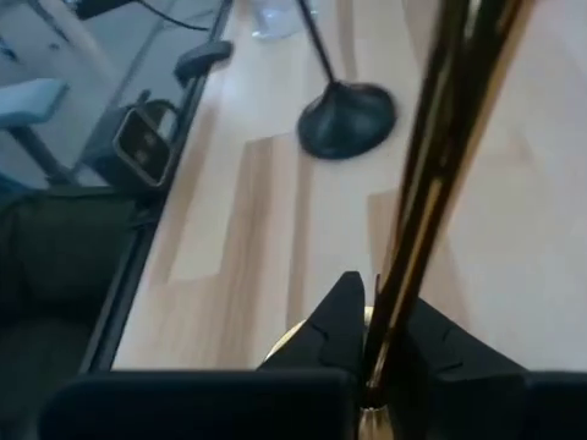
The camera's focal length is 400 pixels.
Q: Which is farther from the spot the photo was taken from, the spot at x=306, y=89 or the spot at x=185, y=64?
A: The spot at x=185, y=64
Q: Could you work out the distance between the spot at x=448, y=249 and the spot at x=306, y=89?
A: 182 mm
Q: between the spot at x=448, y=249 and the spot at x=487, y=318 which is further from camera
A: The spot at x=448, y=249
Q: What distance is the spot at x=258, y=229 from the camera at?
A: 239 mm
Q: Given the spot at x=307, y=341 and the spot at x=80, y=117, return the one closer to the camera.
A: The spot at x=307, y=341
